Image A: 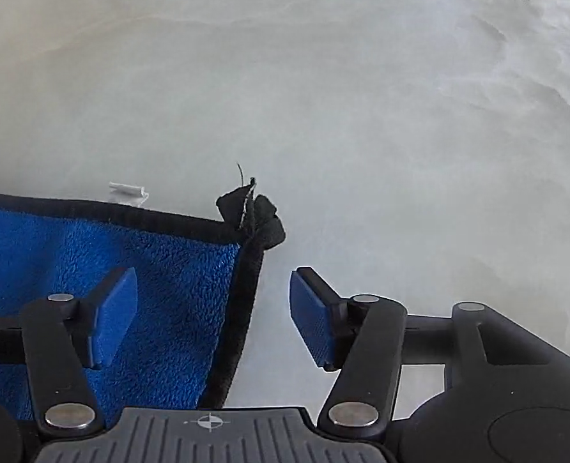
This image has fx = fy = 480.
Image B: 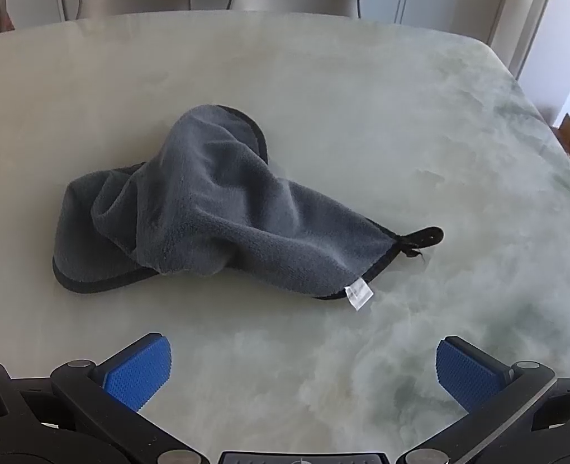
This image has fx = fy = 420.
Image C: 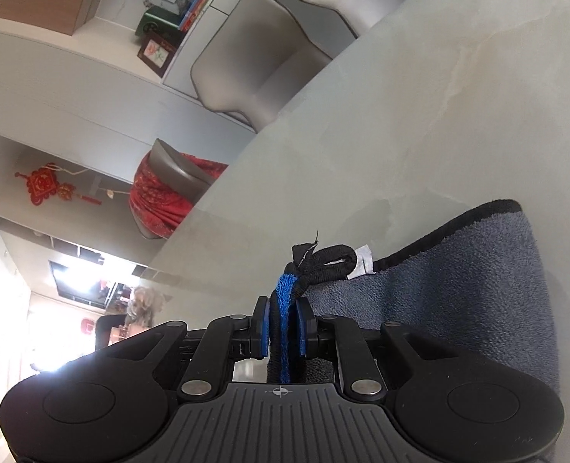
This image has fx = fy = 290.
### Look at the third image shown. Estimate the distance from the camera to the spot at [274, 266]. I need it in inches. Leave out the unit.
13

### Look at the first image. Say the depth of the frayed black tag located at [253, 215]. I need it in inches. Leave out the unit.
7

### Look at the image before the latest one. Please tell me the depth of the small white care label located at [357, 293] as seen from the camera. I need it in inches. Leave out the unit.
12

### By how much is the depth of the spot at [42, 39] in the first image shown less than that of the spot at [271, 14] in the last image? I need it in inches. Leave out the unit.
14

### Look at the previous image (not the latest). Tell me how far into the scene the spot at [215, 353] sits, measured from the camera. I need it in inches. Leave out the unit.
11

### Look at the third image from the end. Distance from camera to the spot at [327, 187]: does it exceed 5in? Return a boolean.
true

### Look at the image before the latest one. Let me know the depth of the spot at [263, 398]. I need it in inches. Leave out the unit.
11

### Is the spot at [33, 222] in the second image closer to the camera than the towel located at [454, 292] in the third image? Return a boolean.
false

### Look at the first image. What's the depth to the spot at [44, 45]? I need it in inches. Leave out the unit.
11

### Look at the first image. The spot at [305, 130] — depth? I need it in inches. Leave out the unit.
9

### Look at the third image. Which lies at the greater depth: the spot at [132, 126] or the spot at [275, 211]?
spot at [132, 126]

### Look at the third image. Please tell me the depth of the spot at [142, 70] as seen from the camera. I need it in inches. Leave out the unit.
41

